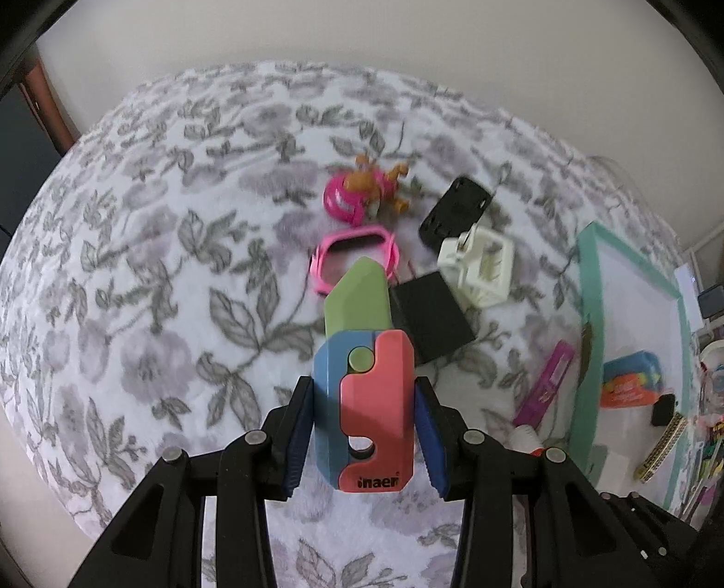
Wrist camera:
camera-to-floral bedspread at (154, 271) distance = 19.4 centimetres
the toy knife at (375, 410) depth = 10.4 centimetres
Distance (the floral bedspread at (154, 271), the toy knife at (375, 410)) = 21.3 centimetres
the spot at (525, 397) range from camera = 17.6 centimetres
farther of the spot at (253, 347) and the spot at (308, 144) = the spot at (308, 144)
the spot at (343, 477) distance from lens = 9.6 centimetres
